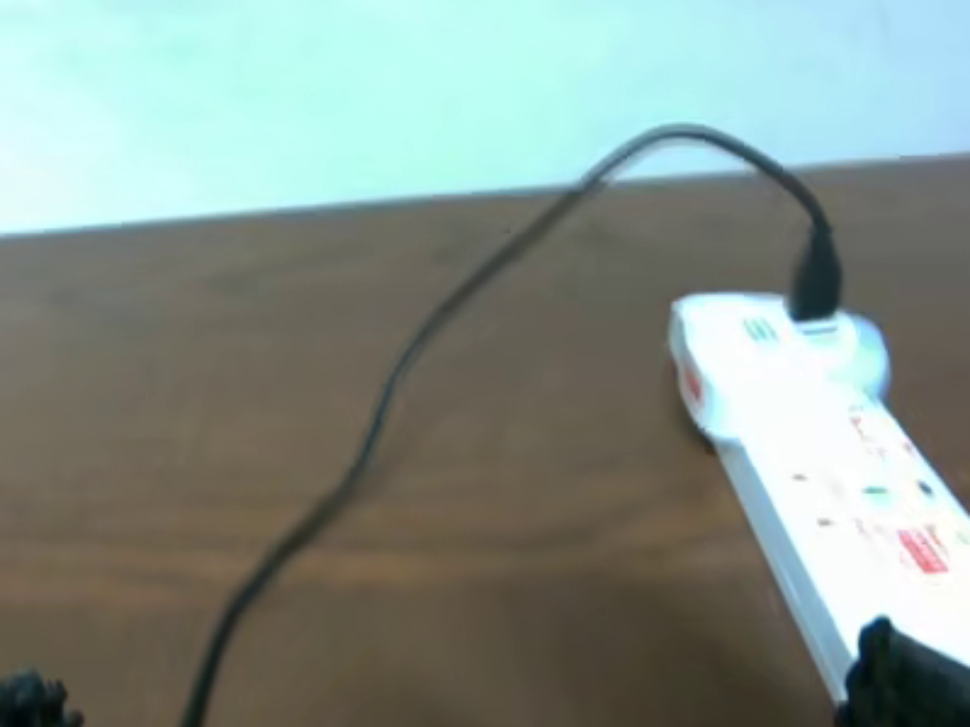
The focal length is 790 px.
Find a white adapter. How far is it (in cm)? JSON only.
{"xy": [878, 550], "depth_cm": 24.9}
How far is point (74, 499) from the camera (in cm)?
34.2
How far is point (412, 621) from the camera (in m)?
0.276
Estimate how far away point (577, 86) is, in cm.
52.0
